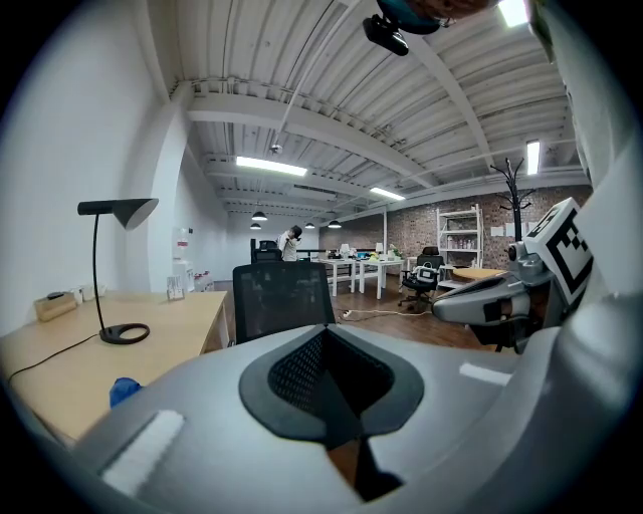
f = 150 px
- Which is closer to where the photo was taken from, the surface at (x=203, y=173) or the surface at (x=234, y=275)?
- The surface at (x=234, y=275).
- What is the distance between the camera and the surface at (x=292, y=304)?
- 0.72 m.
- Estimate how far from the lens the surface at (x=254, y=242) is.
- 3.85 m.
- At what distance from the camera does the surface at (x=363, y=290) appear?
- 3.23 m.
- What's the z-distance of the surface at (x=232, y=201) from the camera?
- 4.52 m.
